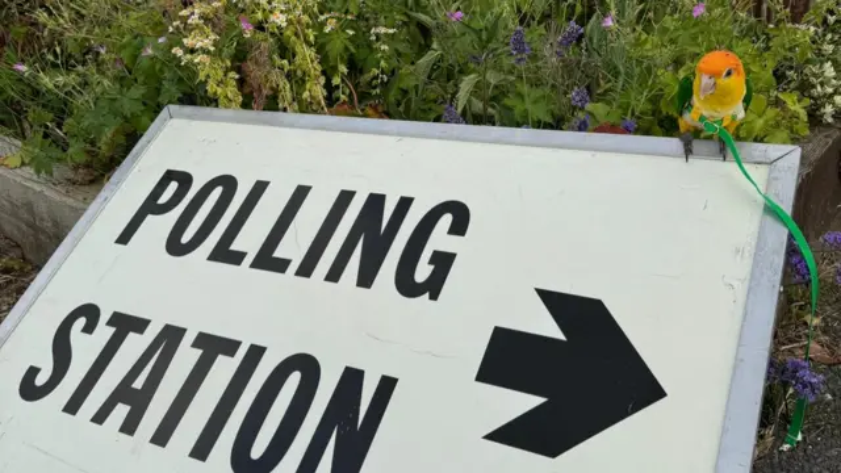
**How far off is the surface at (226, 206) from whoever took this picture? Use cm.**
150.0 centimeters

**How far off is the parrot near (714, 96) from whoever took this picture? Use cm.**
125.1 centimeters

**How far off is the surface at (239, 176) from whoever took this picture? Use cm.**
152.7 centimeters

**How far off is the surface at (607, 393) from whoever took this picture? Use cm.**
114.6 centimeters

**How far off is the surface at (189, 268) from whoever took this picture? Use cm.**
145.3 centimeters

